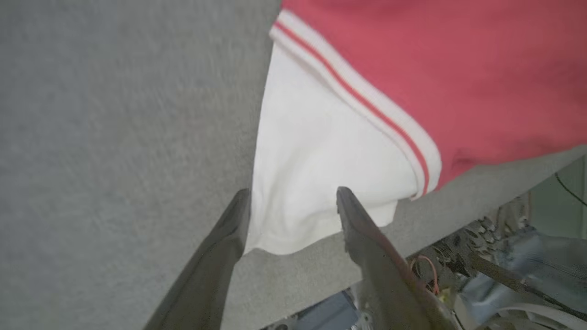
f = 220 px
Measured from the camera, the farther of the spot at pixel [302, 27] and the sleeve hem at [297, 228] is the sleeve hem at [297, 228].
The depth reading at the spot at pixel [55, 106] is 98 mm.
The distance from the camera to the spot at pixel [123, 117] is 107 mm.
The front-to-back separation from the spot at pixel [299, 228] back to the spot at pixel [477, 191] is 64 mm.
